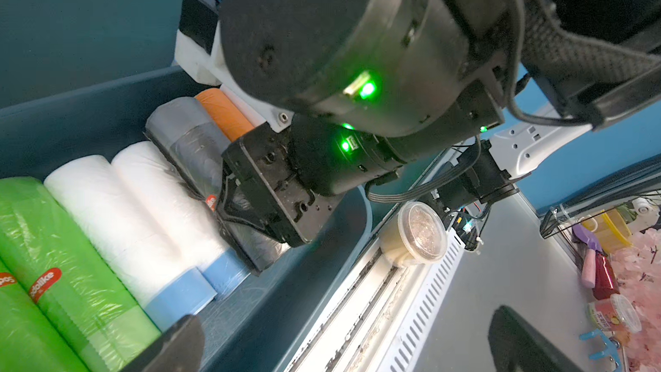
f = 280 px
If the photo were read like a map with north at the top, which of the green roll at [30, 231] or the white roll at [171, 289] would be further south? the white roll
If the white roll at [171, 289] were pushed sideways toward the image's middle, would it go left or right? right
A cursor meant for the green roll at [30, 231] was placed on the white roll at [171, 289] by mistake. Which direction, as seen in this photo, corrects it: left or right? left
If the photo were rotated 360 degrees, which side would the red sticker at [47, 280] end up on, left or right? left
